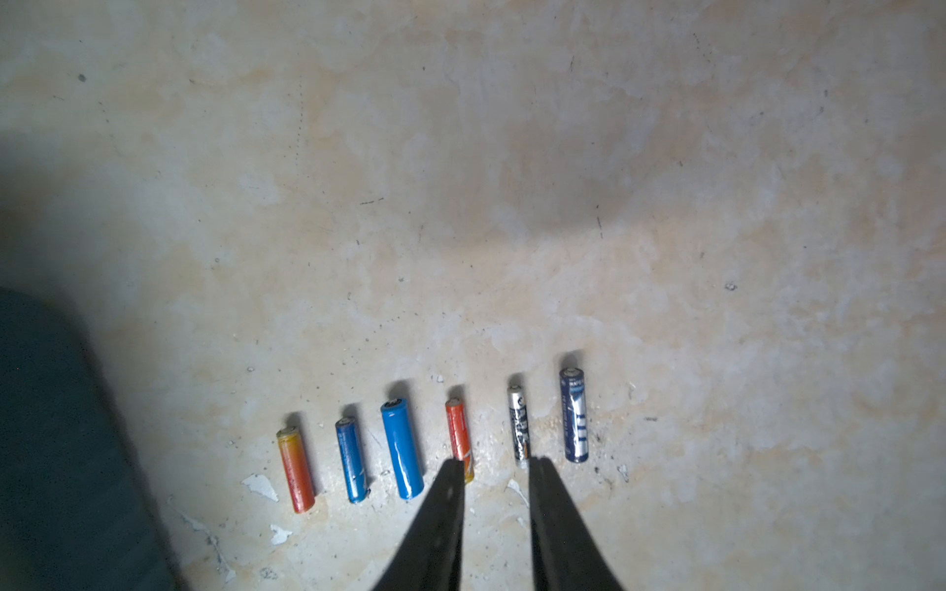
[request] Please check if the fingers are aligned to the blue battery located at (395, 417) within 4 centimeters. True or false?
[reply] false
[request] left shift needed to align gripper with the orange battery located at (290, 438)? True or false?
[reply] true
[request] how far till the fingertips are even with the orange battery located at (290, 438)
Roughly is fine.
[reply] 6 centimeters
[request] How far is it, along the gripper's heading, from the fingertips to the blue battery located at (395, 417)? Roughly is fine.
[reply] 7 centimeters
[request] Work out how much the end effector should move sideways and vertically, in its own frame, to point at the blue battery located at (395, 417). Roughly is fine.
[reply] left by 5 centimeters, down by 5 centimeters
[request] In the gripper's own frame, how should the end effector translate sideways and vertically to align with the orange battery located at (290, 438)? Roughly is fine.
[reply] left by 10 centimeters, down by 6 centimeters
